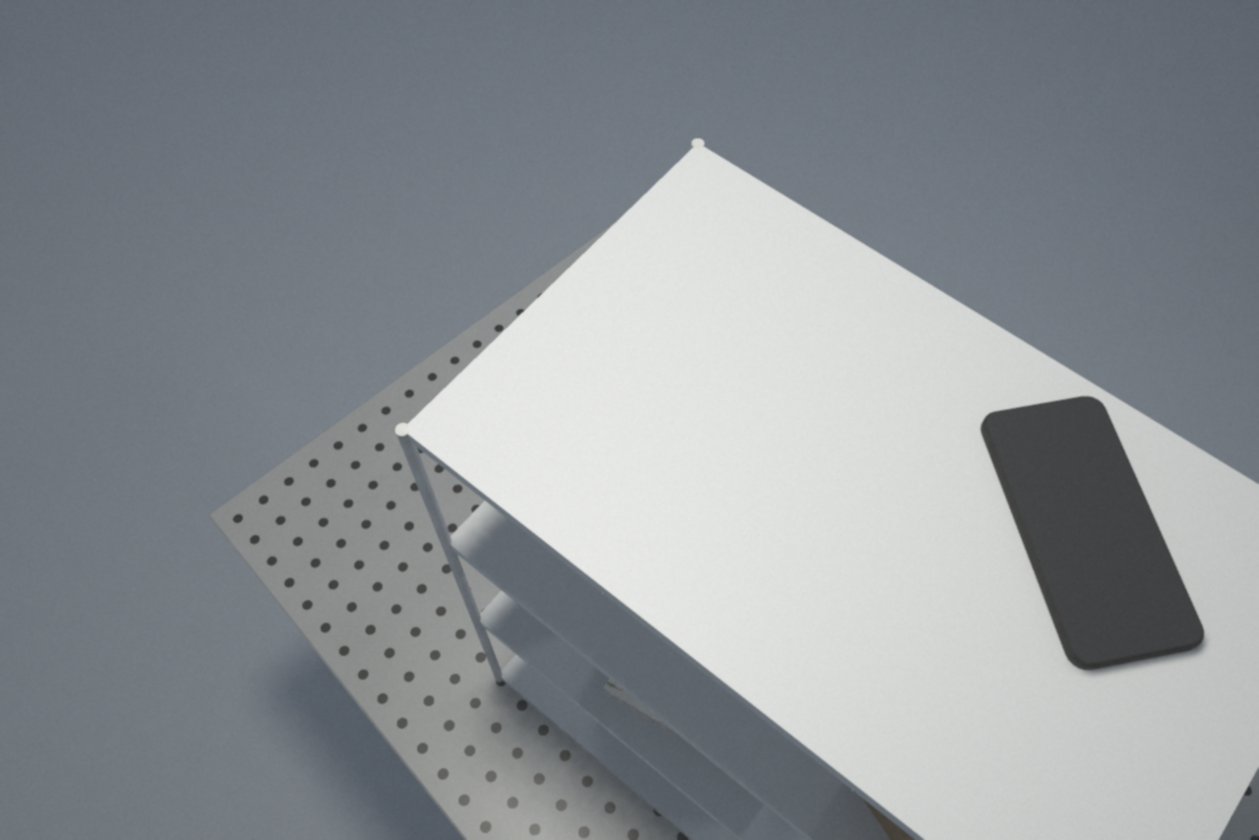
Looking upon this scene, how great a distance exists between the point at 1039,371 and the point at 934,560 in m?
0.140

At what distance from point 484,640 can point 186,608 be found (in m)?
1.284

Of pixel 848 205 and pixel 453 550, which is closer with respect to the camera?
pixel 453 550

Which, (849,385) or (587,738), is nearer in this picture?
(849,385)

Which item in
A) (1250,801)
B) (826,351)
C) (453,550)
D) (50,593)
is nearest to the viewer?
(826,351)

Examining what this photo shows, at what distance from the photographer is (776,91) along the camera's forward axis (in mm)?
2654

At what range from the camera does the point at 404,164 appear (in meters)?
2.559

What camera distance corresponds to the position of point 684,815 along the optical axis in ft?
3.381

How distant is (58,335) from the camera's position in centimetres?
235.0

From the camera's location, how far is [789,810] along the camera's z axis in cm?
71.3

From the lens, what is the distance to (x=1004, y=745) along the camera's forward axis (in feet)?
1.859

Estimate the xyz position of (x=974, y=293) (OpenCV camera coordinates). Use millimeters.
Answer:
(717, -263, 2381)

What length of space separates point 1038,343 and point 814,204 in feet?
1.830

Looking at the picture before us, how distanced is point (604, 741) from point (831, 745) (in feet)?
1.735

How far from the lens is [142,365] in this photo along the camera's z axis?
231.5cm

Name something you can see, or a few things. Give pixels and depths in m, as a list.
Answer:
- phone [1090, 534]: 0.611 m

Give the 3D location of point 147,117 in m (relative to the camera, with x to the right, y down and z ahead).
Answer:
(-1.110, -0.696, 2.633)

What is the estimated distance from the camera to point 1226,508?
62.6 cm
